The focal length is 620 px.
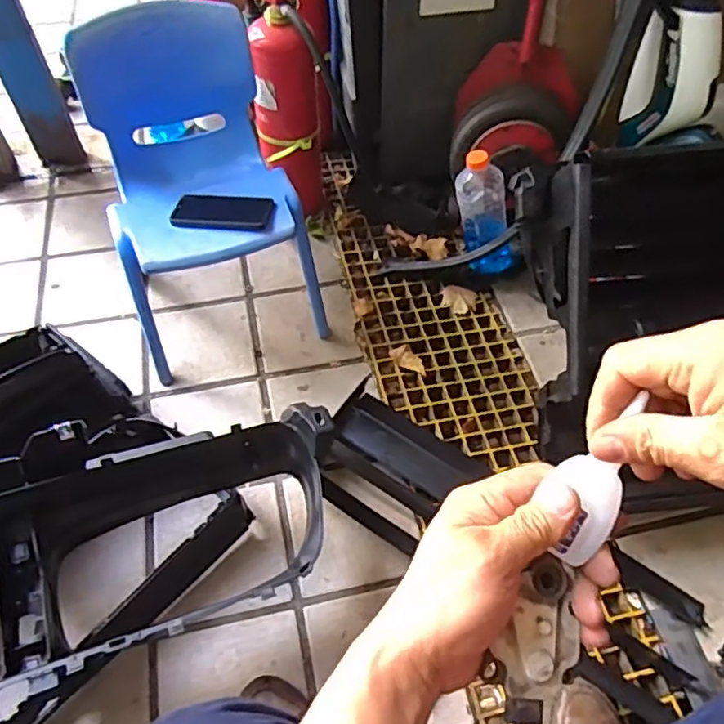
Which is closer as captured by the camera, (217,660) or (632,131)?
(217,660)

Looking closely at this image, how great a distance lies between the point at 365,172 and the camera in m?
1.406

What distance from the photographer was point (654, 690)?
0.892 meters

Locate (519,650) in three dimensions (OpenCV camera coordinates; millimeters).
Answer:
(86, 158, 338)

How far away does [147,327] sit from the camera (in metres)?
1.096

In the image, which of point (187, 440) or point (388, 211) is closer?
point (187, 440)

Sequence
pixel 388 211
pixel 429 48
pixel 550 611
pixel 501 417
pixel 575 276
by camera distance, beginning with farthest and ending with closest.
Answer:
pixel 388 211 > pixel 429 48 > pixel 501 417 > pixel 575 276 > pixel 550 611

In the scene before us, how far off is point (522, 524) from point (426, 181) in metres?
1.236

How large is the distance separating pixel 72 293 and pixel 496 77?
99.9 cm

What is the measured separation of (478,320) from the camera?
50.72 inches

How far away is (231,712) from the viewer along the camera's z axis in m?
0.387

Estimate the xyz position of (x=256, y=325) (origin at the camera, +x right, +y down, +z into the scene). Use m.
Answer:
(-0.215, -0.074, 1.261)

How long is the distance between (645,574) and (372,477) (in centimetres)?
44.9

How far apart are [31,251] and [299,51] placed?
2.419 ft

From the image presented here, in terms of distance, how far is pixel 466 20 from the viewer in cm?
124.6

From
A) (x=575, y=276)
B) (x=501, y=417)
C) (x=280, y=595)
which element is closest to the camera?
(x=575, y=276)

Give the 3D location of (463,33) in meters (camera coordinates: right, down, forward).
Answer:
(0.207, -0.667, 1.262)

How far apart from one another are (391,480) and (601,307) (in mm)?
492

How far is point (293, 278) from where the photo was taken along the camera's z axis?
1367 millimetres

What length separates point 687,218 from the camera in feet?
3.439

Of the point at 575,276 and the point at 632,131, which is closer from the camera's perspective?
the point at 575,276

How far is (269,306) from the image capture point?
4.225 feet

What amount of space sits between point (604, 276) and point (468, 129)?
0.413 m
